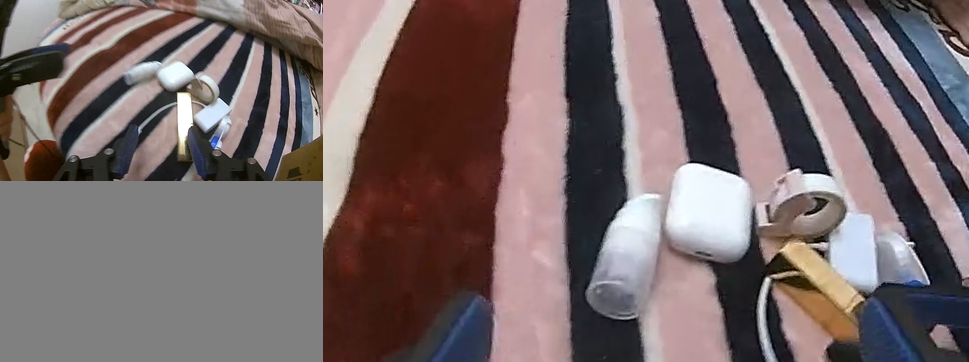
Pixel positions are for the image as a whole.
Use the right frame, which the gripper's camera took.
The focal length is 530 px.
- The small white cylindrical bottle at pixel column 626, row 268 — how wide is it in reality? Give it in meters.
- Approximately 0.025 m.
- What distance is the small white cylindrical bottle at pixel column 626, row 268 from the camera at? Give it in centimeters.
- That's 21.6 cm.
